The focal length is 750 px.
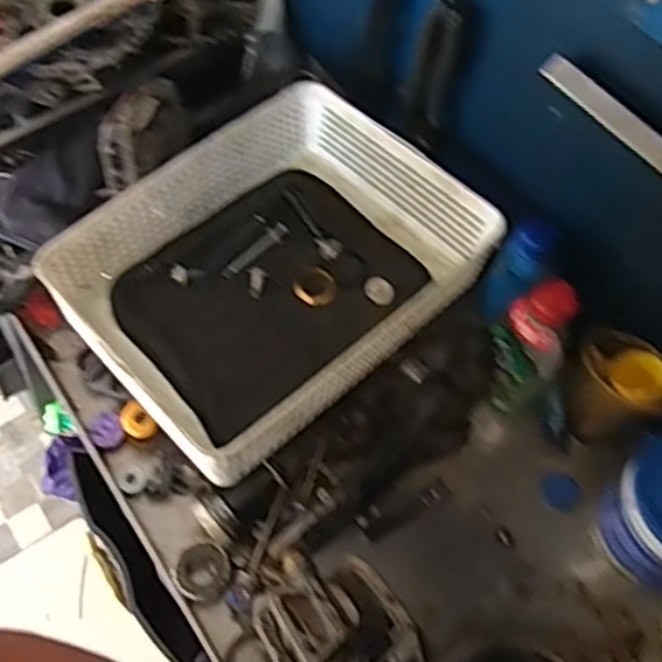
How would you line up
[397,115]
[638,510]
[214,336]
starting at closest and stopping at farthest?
[638,510], [214,336], [397,115]

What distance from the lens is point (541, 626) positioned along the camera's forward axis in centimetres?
61.5

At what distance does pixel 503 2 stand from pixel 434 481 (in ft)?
1.312

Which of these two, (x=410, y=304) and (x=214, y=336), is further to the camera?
(x=214, y=336)

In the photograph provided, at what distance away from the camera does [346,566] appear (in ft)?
1.977

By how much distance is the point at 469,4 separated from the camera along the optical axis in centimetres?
62.0

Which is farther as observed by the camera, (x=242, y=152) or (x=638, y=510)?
(x=242, y=152)

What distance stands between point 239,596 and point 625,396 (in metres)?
0.341

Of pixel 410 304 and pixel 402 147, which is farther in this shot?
pixel 402 147

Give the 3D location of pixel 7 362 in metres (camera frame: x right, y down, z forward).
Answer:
(-0.579, 0.057, 1.295)

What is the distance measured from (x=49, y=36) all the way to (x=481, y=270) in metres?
0.464

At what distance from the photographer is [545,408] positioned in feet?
2.315

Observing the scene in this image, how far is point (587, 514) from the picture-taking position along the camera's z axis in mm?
680

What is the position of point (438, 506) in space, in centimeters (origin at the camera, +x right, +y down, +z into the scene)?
(9.0, 15.0, 66.5)

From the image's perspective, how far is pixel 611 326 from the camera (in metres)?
0.663

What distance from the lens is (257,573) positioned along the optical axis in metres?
0.591

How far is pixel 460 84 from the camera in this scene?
67.4cm

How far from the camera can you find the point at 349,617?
1.835ft

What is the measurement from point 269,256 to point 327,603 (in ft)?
0.999

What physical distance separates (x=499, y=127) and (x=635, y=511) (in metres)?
0.330

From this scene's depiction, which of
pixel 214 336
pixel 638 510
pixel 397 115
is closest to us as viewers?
pixel 638 510

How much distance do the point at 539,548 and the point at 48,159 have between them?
0.571 metres

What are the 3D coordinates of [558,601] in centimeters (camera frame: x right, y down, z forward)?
(17.8, 21.4, 62.8)
